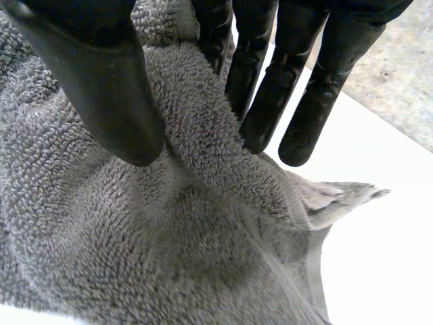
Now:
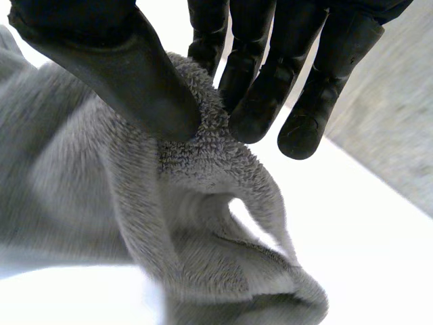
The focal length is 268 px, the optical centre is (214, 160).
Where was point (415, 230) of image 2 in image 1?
[376, 133]
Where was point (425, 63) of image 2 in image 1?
out of view
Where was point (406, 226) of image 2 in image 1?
[367, 130]
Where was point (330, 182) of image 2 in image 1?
[296, 94]
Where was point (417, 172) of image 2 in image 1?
[378, 80]
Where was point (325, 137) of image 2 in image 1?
hidden
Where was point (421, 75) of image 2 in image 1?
out of view
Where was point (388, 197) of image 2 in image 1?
[351, 107]
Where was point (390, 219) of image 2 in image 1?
[353, 124]
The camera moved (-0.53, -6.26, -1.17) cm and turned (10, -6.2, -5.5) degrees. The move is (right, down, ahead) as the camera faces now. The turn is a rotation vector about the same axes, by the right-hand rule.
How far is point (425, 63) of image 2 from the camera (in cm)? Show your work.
Same point in image 1: out of view, so can't triangulate
Estimated depth ≈ 52.5 cm
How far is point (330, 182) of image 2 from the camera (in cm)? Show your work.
Same point in image 1: (296, 94)
Lens distortion: small
With the camera's turn undone = (296, 94) rotated by (-10, 6.2, 5.5) degrees = (330, 150)
Shift in y = 150 − 182 = -32 px
Pixels from centre = 150 − 160 = -10 px
Depth = (focal length × move down − pixels from centre × move ahead) ÷ shift = (268 × (-6.26) − (-10) × (-1.17)) ÷ (-32) = (-1677.68 − 11.7) ÷ (-32) = -1689.38 ÷ (-32) = 52.8 cm
